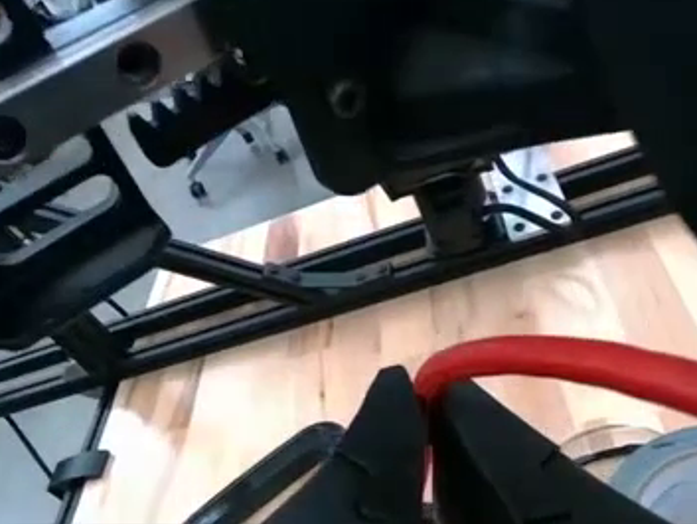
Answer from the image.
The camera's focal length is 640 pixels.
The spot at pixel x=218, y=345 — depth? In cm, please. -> About 59.3 centimeters.
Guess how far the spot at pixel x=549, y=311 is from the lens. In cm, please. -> That's 46.7 centimeters.
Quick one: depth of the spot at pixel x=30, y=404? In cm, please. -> Its depth is about 65.2 centimeters.
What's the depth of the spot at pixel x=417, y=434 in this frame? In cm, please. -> Depth: 7.6 centimeters.
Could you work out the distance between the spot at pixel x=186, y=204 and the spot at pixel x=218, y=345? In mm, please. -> Best guess: 2174 millimeters.
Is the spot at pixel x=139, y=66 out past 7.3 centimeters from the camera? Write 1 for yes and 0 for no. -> 1
